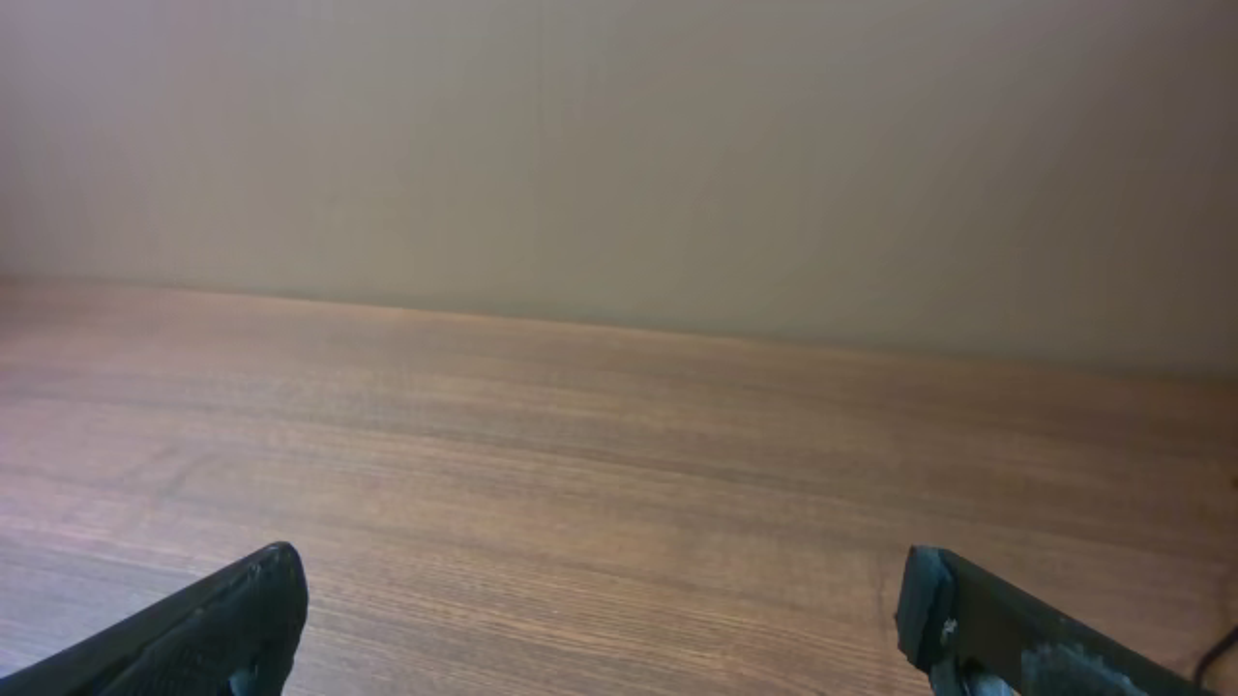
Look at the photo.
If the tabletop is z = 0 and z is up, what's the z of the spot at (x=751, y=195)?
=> approximately 13.8 cm
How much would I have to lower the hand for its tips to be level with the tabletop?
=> approximately 18.8 cm
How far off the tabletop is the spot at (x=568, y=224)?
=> approximately 10.1 cm
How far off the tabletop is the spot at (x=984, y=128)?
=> approximately 20.3 cm
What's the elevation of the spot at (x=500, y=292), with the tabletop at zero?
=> approximately 2.3 cm
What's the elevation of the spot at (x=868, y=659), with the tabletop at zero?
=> approximately 0.0 cm
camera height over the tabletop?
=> approximately 26.0 cm
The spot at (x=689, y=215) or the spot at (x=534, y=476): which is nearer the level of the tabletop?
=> the spot at (x=534, y=476)
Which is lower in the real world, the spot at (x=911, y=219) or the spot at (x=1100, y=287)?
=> the spot at (x=1100, y=287)
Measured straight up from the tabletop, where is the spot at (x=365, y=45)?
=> approximately 26.3 cm
